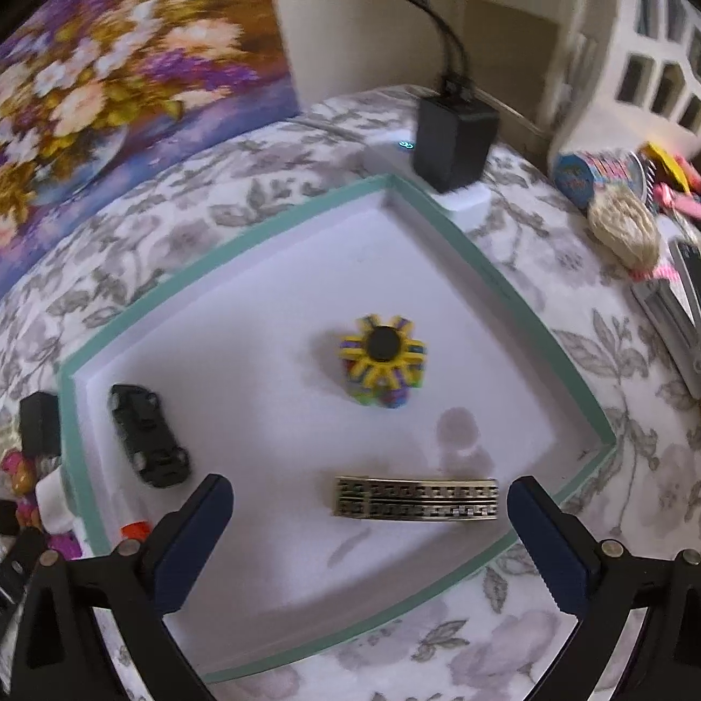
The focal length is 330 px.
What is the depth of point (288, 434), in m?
0.176
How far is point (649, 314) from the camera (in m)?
0.194
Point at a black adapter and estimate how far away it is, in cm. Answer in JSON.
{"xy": [458, 125], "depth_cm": 14.2}
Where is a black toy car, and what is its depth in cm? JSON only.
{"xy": [159, 458], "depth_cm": 15.3}
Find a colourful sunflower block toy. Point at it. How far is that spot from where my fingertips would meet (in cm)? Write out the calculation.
Where the fingertips would meet: pixel (370, 471), depth ≈ 12.9 cm
Colourful sunflower block toy: pixel (383, 363), depth ≈ 14.4 cm
Forward = object depth - fingertip depth = 14.4 - 12.9 = 1.5 cm
Right of the fingertips ≈ 0.6 cm
Down from the fingertips ≈ -4.4 cm
Total distance = sqrt(forward^2 + right^2 + down^2) = sqrt(1.5^2 + 0.6^2 + (-4.4)^2) = 4.7 cm
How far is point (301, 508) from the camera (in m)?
0.163
